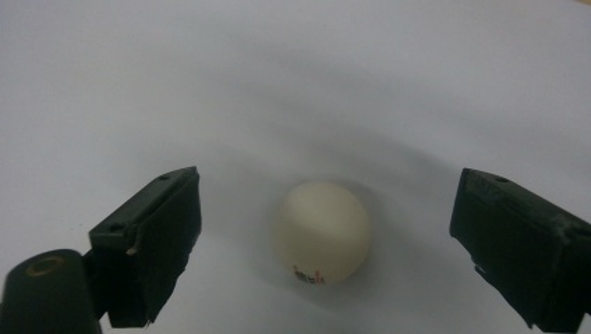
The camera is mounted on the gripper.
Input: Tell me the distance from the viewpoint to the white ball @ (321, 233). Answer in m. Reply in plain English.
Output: In camera coordinates, the white ball @ (321, 233) has a depth of 0.108 m.
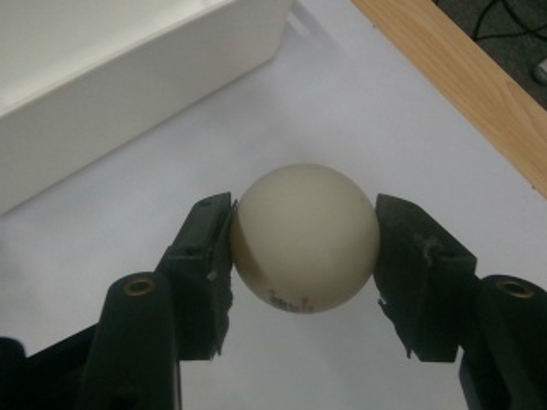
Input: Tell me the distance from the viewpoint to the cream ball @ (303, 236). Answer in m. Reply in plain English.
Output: In camera coordinates, the cream ball @ (303, 236) has a depth of 0.087 m.
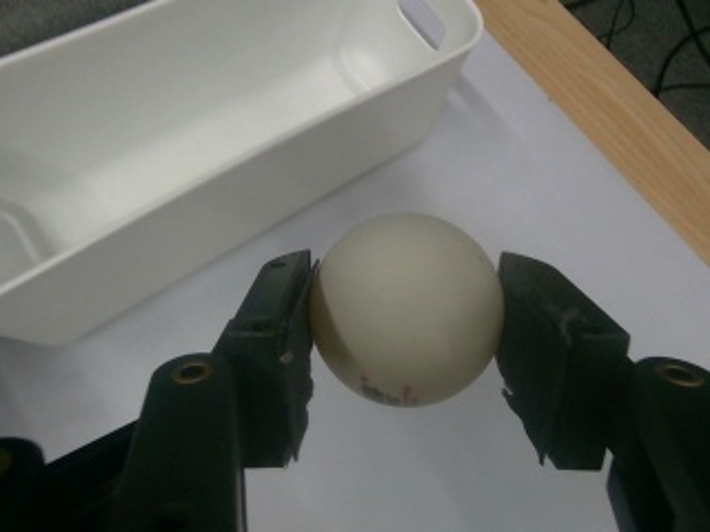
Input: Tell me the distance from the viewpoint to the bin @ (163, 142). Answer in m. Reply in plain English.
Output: In camera coordinates, the bin @ (163, 142) has a depth of 0.297 m.
